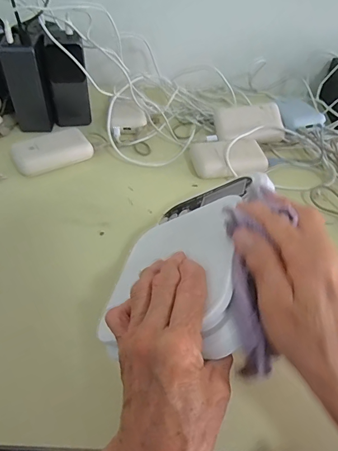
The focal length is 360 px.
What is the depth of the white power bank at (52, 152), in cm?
51.0
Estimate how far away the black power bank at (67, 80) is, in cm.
55.1
